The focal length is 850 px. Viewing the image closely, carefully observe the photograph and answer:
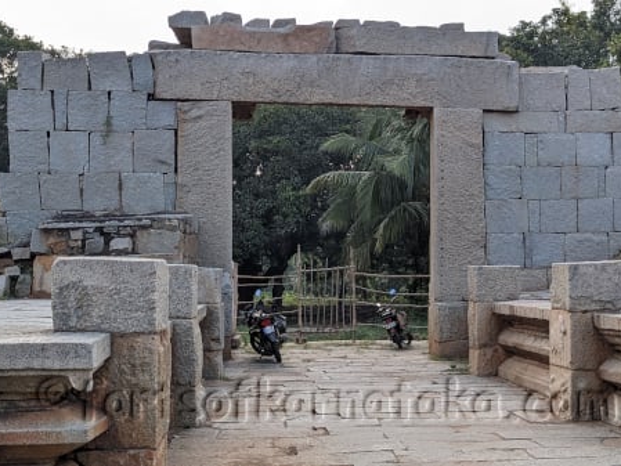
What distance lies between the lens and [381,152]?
2238 centimetres

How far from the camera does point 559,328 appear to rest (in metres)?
6.83

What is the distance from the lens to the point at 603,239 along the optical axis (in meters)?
11.9

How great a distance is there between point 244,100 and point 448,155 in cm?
289

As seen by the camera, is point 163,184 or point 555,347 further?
point 163,184

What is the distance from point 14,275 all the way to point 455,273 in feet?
18.7

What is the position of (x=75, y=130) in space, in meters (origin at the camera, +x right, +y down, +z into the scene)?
(-3.08, -1.34, 11.18)

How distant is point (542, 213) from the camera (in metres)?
11.8

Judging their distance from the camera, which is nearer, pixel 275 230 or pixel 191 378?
pixel 191 378

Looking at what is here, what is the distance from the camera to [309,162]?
1072 inches

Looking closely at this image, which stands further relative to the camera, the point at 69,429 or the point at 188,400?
the point at 188,400

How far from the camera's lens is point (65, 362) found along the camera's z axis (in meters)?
3.69

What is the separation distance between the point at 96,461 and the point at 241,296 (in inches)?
870

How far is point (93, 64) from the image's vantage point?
36.7 ft

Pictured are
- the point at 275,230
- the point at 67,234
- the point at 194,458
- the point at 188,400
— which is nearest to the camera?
the point at 194,458

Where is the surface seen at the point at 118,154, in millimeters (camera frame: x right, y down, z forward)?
(-2526, -1037, 11197)

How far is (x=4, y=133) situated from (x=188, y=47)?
20.6 metres

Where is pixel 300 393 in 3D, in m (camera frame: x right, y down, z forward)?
(-0.09, 1.58, 8.33)

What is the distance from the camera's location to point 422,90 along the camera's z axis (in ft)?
37.8

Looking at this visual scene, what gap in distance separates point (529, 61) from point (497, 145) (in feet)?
46.6

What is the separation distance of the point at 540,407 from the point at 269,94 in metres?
5.81

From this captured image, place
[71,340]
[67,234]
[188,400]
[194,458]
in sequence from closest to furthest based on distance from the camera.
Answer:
[71,340] → [194,458] → [188,400] → [67,234]

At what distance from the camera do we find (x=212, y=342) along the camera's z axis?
342 inches
